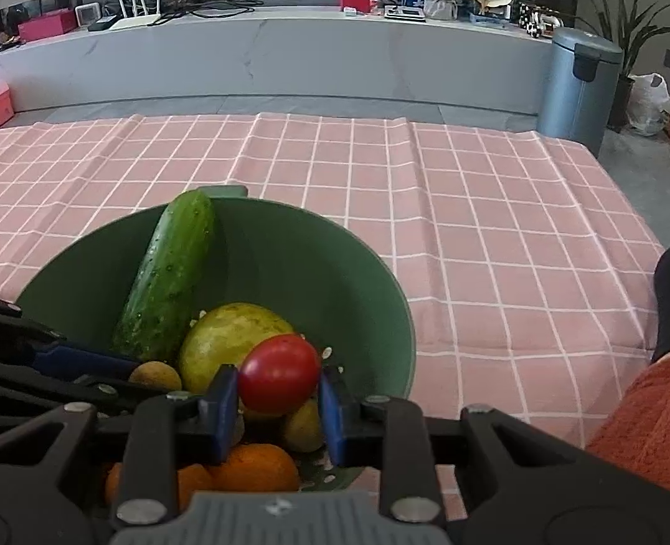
<question>In this photo, does the tomato at column 280, row 373 lie less than 60 millimetres from the point the shot was taken from?</question>
<answer>nope</answer>
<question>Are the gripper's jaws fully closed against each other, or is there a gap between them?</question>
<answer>There is a gap between the jaws, with a tomato between their tips.</answer>
<question>How far does pixel column 165, row 102 lie from the point of view of this shot?</question>
<answer>The depth is 1617 millimetres.</answer>
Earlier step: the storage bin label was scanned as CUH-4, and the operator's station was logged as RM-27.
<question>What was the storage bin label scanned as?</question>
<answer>The storage bin label was scanned as CUH-4.</answer>
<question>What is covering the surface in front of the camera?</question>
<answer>A pink cloth with white grid lines</answer>
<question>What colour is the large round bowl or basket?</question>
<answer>It is dark green.</answer>
